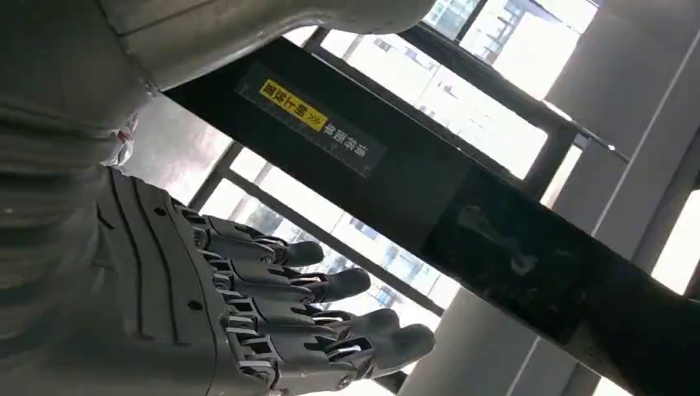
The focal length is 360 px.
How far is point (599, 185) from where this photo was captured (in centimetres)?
330.8

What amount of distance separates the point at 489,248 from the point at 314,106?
0.288 metres

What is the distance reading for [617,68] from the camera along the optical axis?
3.560 meters

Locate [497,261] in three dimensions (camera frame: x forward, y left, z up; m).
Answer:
(0.459, -0.189, -0.079)

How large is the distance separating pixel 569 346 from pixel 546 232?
155 mm

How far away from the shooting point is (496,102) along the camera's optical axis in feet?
11.463

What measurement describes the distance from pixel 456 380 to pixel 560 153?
2.389m

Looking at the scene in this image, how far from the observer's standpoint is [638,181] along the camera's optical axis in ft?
10.429

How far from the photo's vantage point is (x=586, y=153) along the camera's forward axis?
341.3 cm

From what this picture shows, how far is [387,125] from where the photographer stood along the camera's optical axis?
1.490 feet

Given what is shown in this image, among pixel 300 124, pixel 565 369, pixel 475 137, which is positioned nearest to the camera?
pixel 300 124

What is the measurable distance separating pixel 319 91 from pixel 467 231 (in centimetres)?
25.9

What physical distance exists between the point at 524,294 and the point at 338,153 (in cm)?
30.2

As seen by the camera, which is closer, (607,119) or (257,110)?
(257,110)

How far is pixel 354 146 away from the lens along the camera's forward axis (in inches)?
17.68

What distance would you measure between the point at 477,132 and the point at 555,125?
79.9 cm

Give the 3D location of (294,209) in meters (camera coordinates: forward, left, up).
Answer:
(3.121, 0.489, -0.073)

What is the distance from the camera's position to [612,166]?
3.376 metres

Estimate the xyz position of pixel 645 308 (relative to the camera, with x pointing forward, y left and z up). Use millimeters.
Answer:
(464, -386, -142)

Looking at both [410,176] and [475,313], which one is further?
[475,313]

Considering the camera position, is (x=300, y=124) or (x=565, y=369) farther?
(x=565, y=369)

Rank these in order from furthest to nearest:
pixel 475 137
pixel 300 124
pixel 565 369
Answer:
pixel 475 137 > pixel 565 369 > pixel 300 124

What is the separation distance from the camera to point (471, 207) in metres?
0.457
